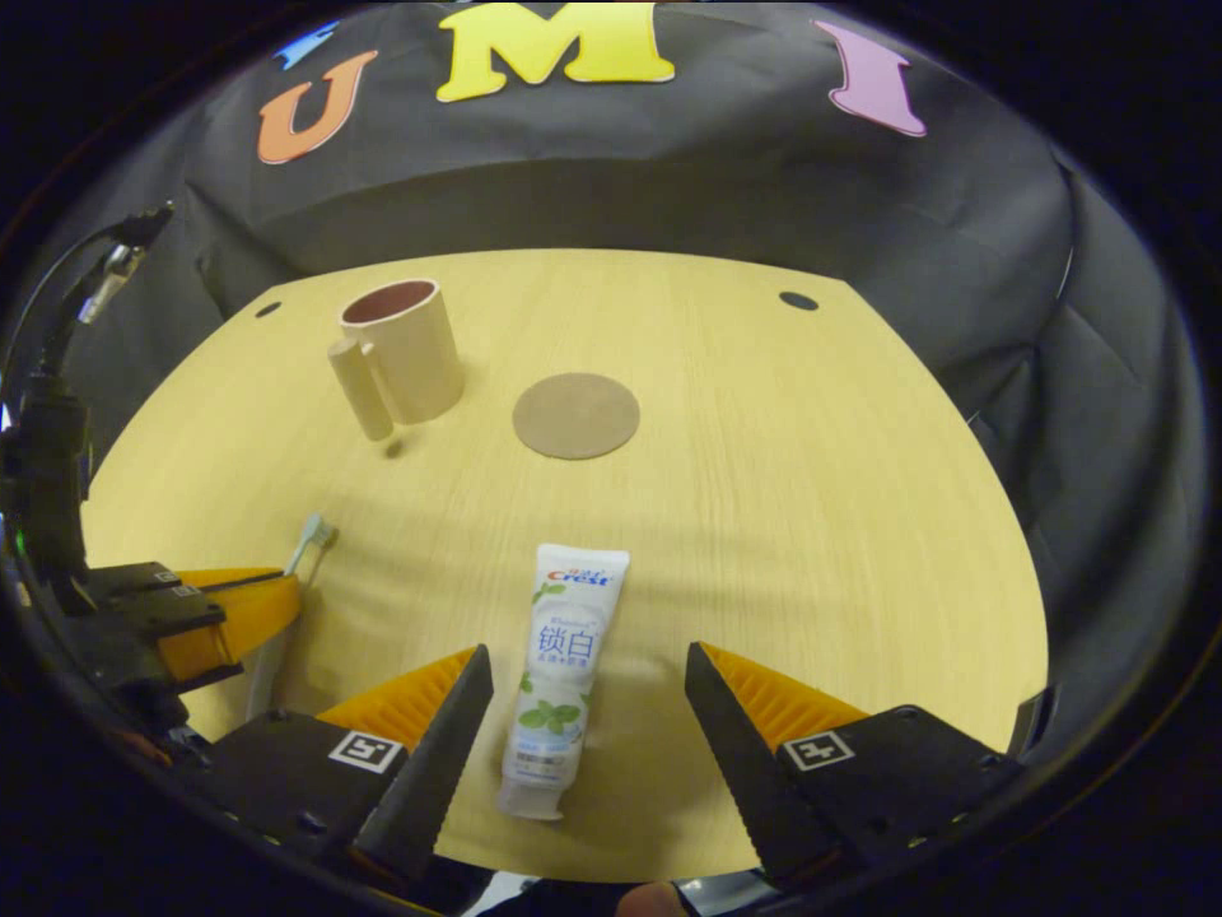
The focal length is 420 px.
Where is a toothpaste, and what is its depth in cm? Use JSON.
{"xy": [577, 575], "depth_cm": 21.2}
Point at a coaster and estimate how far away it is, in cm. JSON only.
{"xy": [577, 405], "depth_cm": 31.3}
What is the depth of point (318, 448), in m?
0.30
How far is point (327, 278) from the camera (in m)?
0.58
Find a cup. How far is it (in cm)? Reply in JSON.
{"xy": [396, 364], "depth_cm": 26.4}
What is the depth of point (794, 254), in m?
0.49
